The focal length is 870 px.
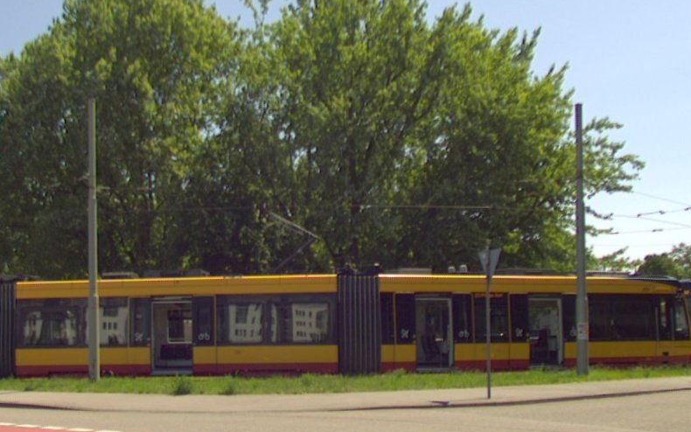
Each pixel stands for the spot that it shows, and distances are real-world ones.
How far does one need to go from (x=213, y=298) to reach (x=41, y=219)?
1878 centimetres

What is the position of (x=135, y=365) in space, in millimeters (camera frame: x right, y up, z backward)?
(-6565, -4489, -26386)

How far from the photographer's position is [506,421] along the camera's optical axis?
1495cm

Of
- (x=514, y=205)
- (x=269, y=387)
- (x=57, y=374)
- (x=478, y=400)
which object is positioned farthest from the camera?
(x=514, y=205)

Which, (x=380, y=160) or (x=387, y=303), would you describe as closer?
(x=387, y=303)

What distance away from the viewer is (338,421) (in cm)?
1519

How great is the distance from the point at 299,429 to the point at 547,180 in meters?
29.1

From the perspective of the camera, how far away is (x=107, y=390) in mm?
21836

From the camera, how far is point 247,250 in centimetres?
4229

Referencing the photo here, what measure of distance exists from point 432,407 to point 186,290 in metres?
11.3

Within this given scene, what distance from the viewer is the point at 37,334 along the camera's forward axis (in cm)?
2881

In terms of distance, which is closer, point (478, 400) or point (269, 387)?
point (478, 400)

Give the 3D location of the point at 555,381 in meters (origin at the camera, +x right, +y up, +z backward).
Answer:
(5.52, -4.31, -23.78)

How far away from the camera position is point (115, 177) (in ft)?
131

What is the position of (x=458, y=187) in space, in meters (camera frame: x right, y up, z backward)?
(4.93, 1.14, -40.31)

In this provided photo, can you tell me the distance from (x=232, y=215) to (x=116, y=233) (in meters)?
6.13

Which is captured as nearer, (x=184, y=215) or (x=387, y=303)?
(x=387, y=303)

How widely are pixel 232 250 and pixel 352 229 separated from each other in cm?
636

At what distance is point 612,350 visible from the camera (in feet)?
99.6

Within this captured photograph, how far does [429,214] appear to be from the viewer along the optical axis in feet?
159

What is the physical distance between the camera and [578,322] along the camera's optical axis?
25894 millimetres

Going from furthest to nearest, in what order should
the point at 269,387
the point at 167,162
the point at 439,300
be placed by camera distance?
the point at 167,162
the point at 439,300
the point at 269,387

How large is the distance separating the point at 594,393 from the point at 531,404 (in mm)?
3236
